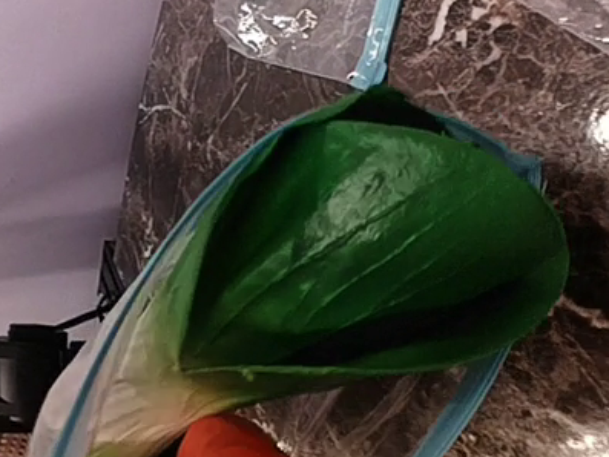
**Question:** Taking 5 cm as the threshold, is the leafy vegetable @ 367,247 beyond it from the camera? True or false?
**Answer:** true

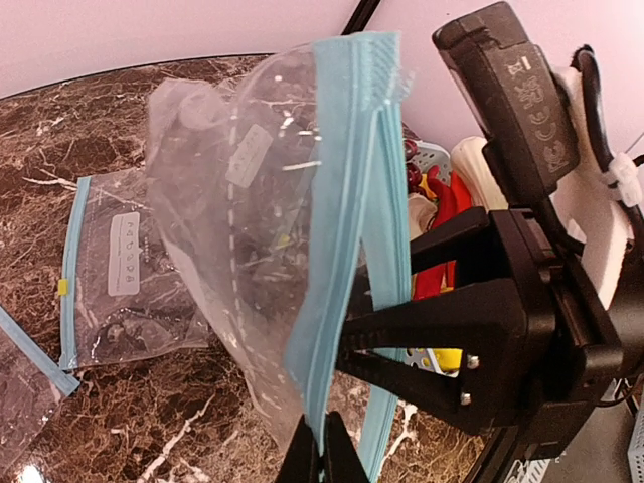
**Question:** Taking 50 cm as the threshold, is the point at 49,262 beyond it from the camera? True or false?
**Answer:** false

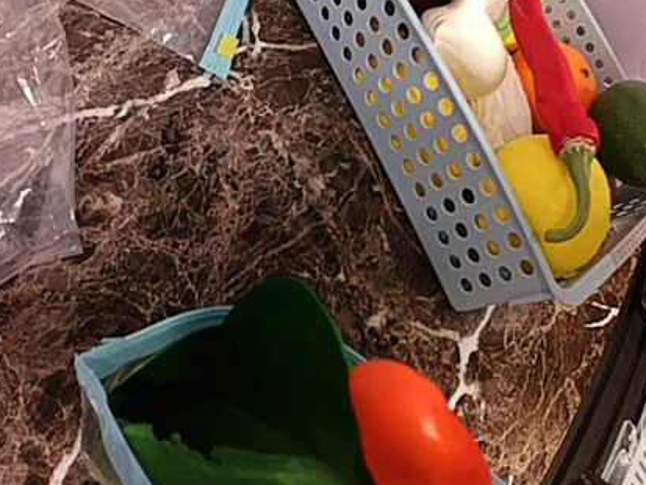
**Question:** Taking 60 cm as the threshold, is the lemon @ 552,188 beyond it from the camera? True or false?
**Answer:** false

